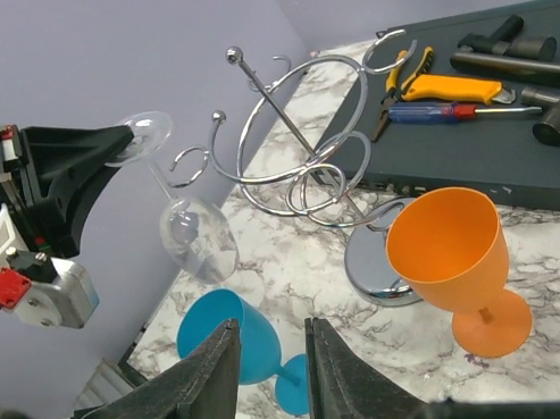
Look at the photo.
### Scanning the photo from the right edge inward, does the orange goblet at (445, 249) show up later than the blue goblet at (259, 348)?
no

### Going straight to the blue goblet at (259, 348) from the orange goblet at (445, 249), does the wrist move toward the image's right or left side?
left

